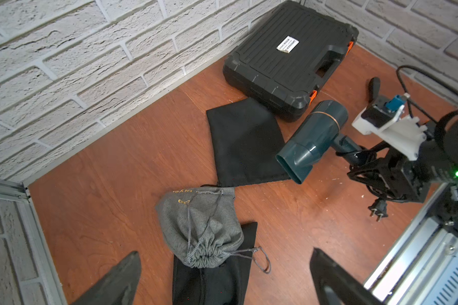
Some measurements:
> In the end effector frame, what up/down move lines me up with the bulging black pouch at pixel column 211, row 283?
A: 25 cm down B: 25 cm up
A
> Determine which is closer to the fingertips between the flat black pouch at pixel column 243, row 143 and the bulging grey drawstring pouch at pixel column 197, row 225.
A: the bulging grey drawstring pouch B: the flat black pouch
A
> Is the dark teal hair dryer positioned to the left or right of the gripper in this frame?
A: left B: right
B
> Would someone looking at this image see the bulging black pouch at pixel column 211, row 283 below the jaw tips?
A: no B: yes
B
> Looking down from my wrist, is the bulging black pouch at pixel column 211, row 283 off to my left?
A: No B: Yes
B
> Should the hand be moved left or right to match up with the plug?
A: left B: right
B
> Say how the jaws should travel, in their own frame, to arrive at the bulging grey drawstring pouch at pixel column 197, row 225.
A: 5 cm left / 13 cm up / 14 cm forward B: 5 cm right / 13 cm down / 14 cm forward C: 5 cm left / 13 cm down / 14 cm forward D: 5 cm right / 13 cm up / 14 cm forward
C
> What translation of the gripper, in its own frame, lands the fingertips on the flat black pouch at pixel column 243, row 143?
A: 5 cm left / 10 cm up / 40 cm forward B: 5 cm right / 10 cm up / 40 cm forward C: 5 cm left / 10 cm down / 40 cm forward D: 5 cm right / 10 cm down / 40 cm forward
D
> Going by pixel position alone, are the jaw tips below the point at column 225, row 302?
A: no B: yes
A
